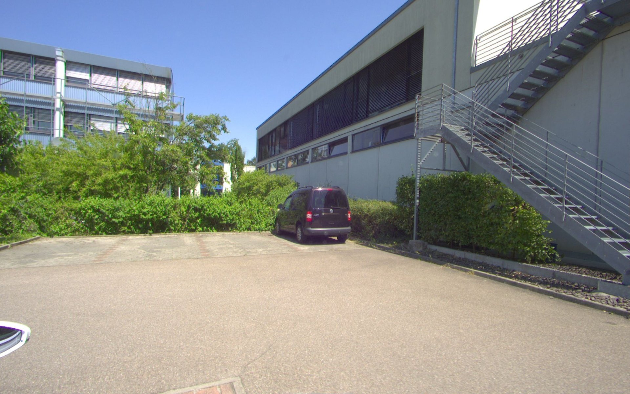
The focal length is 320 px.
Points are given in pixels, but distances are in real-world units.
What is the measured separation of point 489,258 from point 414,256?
1.91 m

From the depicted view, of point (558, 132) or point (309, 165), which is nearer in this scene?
point (558, 132)

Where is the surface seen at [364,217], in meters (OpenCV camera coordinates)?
(1.72, 0.47, 11.25)

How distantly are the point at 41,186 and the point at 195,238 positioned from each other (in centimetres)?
663

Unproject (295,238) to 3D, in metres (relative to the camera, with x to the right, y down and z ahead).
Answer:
(-0.76, 1.29, 12.36)

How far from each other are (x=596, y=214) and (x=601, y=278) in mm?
1417

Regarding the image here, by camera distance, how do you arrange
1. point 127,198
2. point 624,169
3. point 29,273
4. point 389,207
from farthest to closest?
point 127,198, point 389,207, point 624,169, point 29,273

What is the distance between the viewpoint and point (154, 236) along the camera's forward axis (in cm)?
1190

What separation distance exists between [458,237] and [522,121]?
148 inches

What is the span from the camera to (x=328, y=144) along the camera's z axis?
2048 centimetres

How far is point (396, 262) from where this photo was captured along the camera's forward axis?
8.01 meters

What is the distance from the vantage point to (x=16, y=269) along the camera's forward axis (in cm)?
643

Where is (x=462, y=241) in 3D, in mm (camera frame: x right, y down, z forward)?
(3545, 884, 7762)

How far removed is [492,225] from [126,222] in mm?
12198

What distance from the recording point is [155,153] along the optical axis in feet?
41.7

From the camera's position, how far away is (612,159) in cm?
695

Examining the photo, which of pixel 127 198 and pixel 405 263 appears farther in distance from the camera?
pixel 127 198

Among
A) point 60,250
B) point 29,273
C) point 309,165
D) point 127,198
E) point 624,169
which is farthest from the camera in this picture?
point 309,165

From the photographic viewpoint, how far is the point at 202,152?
16097mm

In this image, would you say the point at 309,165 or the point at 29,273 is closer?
the point at 29,273

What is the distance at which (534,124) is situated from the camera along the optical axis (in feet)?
27.8

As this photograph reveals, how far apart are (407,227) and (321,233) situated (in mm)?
2650

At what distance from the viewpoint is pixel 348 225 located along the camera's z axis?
35.4 feet
